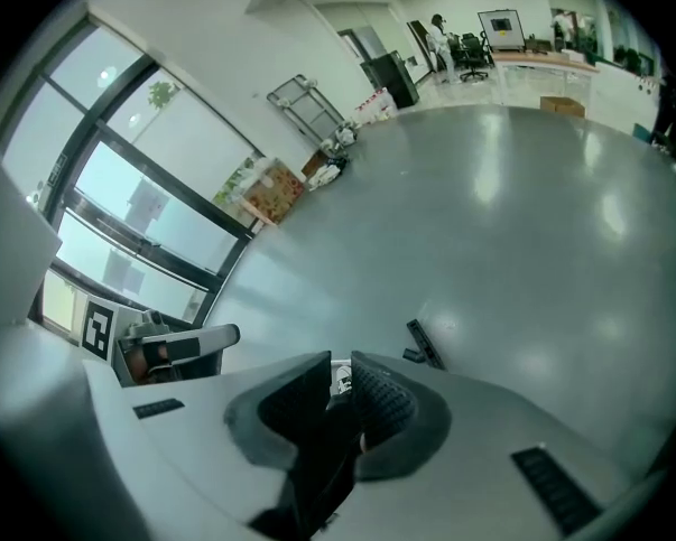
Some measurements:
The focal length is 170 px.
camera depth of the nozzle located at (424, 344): 0.531 m
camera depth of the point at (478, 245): 0.579 m
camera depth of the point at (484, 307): 0.479 m
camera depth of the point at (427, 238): 0.737 m
